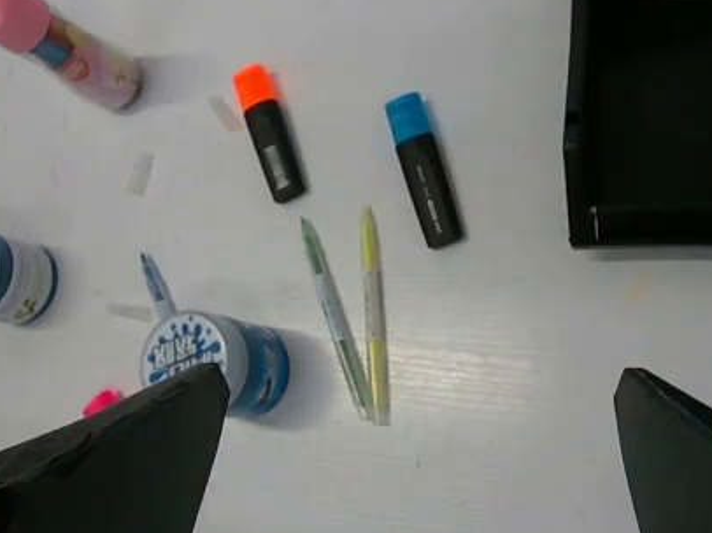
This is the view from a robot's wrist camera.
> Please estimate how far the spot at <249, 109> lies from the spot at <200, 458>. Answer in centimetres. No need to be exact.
40
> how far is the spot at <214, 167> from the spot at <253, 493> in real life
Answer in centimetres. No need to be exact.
24
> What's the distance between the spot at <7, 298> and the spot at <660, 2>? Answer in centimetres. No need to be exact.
49
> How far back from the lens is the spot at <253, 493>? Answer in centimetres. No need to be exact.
46
